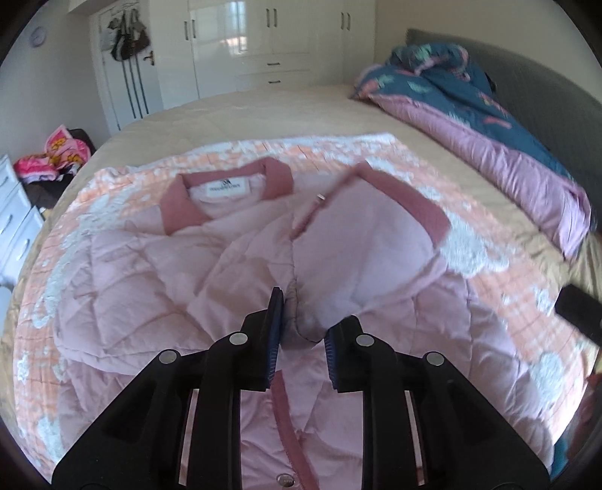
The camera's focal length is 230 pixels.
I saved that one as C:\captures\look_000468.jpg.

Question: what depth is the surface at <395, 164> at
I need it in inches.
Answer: 19.5

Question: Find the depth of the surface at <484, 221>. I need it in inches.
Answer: 14.0

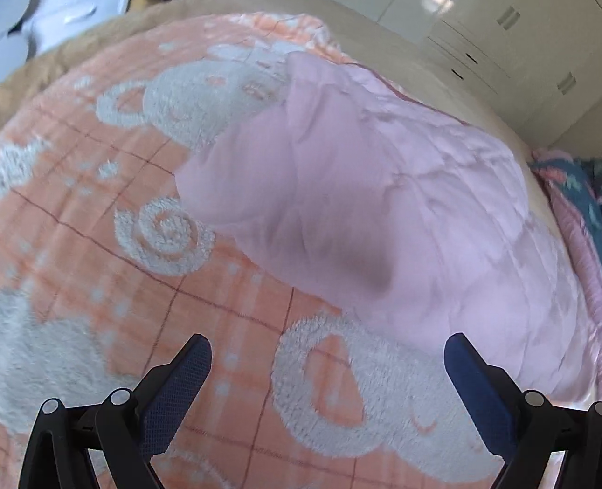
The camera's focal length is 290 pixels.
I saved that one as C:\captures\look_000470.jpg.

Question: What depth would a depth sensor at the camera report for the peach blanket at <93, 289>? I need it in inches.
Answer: 5.7

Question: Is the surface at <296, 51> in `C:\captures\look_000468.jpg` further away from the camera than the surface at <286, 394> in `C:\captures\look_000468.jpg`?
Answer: yes

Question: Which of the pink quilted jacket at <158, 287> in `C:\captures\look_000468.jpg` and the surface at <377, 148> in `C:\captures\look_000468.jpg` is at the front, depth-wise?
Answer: pink quilted jacket at <158, 287> in `C:\captures\look_000468.jpg`

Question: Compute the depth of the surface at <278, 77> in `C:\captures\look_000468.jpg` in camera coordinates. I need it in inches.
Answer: 78.5

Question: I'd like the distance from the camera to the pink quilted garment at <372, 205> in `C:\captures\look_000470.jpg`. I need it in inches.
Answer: 6.1

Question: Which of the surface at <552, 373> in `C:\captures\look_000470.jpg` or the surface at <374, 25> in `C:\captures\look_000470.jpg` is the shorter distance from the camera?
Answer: surface at <552, 373> in `C:\captures\look_000470.jpg`

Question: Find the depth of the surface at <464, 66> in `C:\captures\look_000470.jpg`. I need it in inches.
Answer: 69.8

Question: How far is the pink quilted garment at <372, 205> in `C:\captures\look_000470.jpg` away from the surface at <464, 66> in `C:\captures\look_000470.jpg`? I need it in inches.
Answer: 100.5

